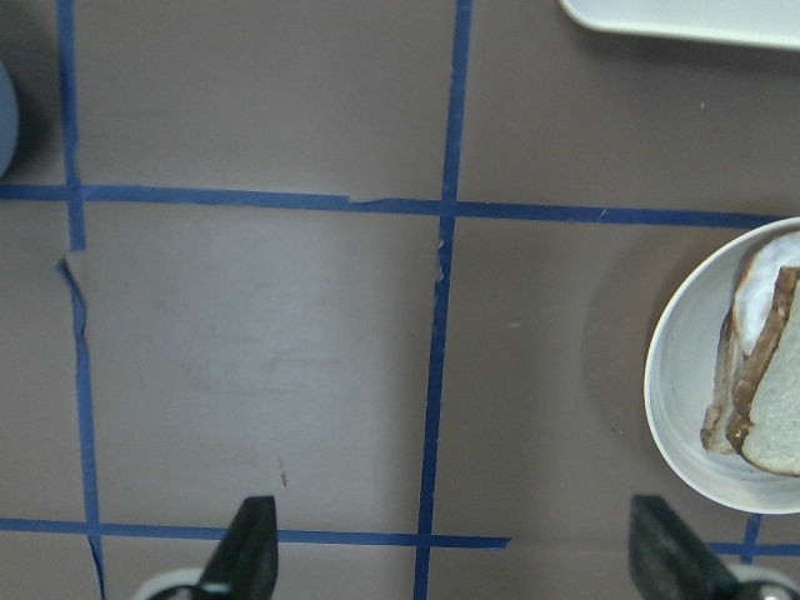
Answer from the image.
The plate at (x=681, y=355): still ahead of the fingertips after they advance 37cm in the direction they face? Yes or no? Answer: No
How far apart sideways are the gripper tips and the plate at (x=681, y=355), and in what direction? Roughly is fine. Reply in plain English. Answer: It comes to 18cm right.
